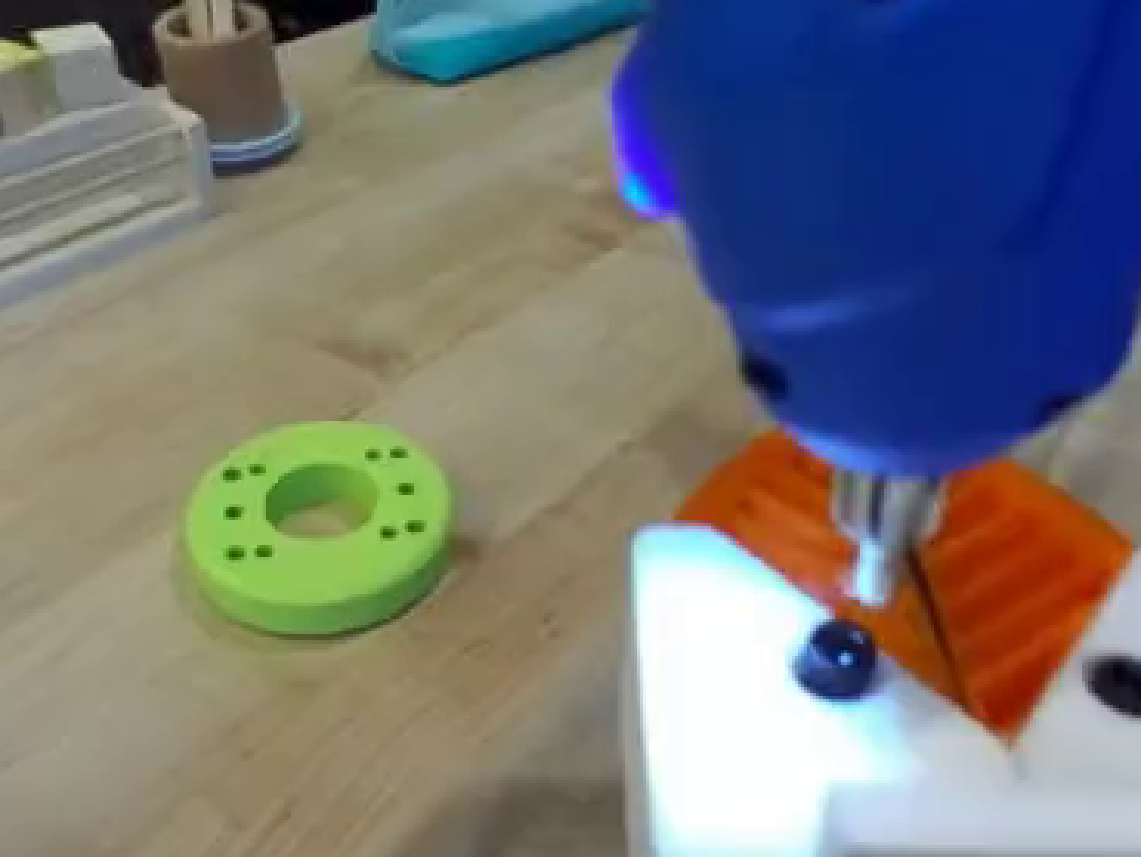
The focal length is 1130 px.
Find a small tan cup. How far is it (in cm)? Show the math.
Position in the image: (221, 72)
Edges: (169, 84), (275, 62)
Size in the image = √((275 - 169)² + (84 - 62)²) = 108 px
Physical size ≈ 5.4 cm
Depth = focal length × physical size / size in the image = 1130 × 5.4 / 108 = 56.5 cm
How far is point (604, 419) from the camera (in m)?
0.46
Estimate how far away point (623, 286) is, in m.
0.53
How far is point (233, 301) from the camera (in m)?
0.51
